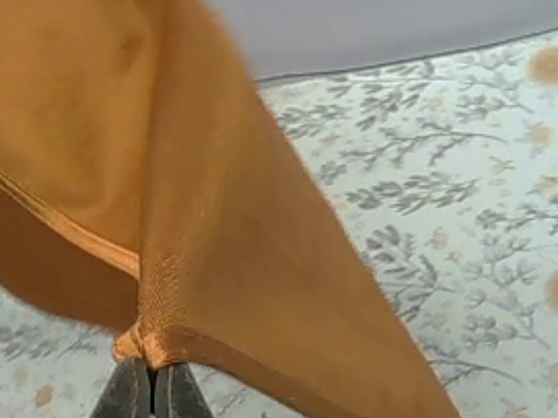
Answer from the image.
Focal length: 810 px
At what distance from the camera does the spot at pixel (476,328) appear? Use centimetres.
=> 62 cm
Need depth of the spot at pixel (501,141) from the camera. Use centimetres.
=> 69 cm
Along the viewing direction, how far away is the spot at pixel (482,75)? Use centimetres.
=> 73 cm
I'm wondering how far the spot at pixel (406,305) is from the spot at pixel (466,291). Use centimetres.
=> 5 cm
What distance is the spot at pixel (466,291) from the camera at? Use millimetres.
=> 640 mm
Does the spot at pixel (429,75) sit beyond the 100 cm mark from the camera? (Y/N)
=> N
